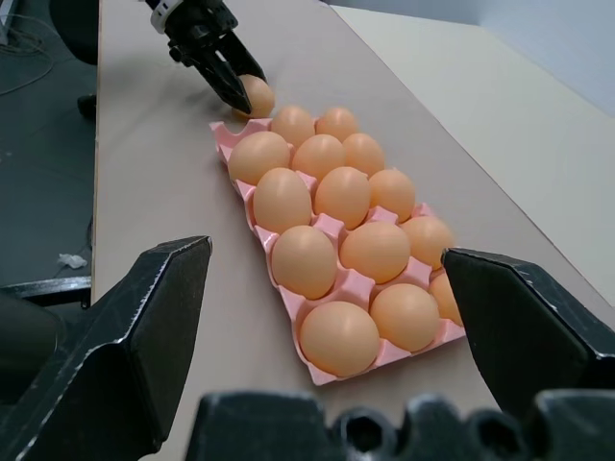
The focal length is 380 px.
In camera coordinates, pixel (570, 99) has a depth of 65.0 cm.
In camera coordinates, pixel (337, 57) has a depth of 55.1 cm.
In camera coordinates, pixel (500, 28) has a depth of 79.3 cm.
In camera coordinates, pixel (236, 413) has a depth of 4.7 cm.
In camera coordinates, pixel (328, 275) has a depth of 22.2 cm.
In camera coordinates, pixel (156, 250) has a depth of 8.0 cm.
